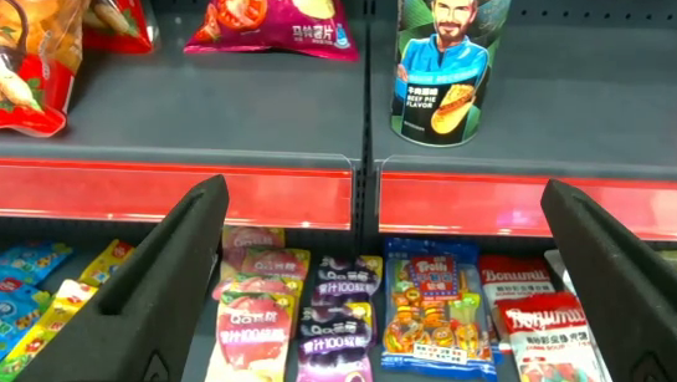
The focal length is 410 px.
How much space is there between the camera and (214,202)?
0.377ft

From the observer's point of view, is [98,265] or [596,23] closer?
[596,23]

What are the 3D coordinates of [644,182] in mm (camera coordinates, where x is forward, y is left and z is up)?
(247, -193, 6)

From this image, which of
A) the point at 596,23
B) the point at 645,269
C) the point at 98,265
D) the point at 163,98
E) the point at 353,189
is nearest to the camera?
the point at 645,269

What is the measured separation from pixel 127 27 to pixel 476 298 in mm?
576

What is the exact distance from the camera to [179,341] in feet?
0.292

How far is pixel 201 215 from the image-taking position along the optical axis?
4.19 inches

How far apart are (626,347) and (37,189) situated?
33.6cm

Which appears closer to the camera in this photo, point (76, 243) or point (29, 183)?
point (29, 183)

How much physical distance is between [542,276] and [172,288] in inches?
27.92

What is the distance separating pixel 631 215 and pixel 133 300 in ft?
0.941

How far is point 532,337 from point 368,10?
19.64 inches

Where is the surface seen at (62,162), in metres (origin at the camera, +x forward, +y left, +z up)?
(0.281, 0.184, 0.019)

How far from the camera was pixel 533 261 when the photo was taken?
700 millimetres

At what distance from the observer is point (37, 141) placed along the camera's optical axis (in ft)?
0.953

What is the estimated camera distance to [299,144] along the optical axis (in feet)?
0.915

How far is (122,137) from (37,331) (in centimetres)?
50.4

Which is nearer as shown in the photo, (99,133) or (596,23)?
(99,133)

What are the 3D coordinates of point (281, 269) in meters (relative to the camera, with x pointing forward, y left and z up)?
(0.692, 0.096, -0.134)

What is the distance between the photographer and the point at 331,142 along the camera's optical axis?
28.2cm

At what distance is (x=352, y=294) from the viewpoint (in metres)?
0.650

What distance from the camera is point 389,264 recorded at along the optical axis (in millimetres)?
656

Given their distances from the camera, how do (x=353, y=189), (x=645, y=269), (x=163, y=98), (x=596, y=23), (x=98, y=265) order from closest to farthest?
1. (x=645, y=269)
2. (x=353, y=189)
3. (x=163, y=98)
4. (x=596, y=23)
5. (x=98, y=265)
